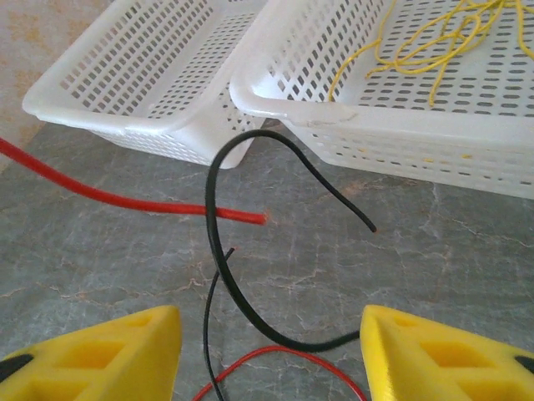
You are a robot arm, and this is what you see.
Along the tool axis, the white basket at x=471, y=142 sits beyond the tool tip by 64 mm.
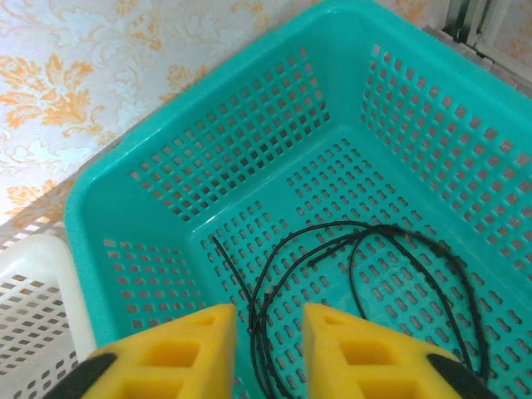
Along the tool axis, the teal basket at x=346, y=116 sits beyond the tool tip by 229 mm.
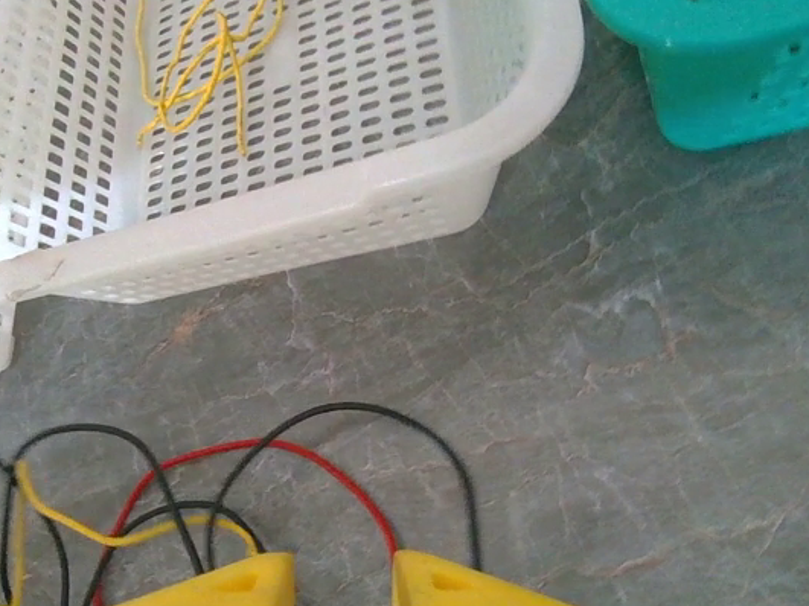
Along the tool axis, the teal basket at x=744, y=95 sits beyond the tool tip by 136 mm.
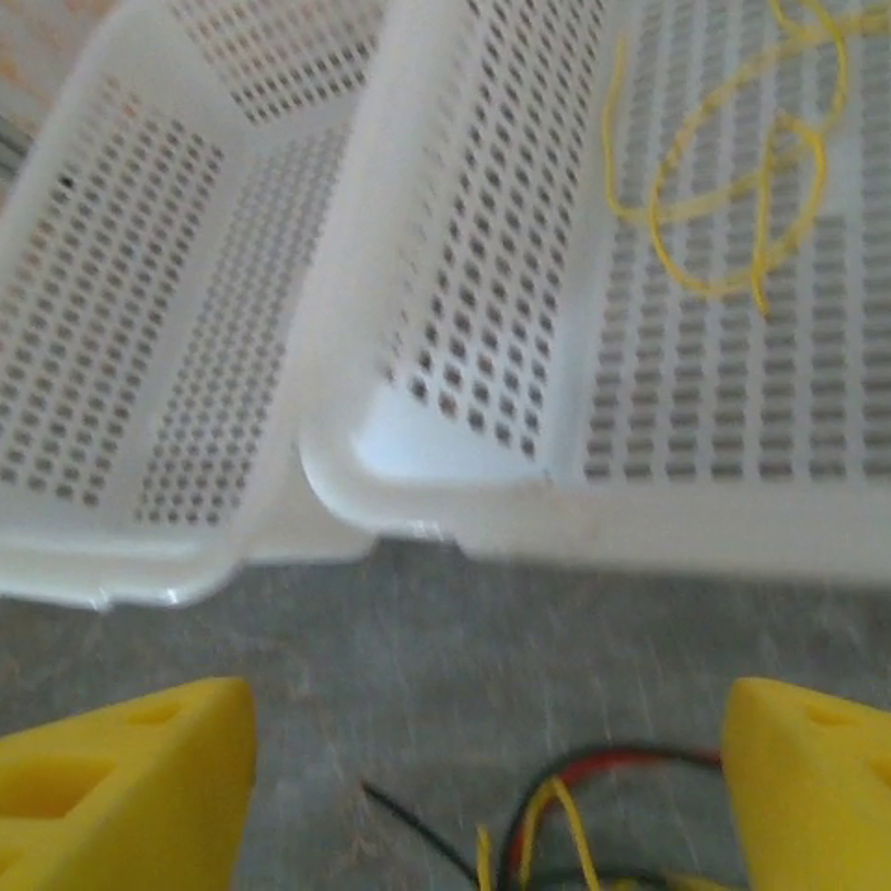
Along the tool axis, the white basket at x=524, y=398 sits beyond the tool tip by 183 mm.
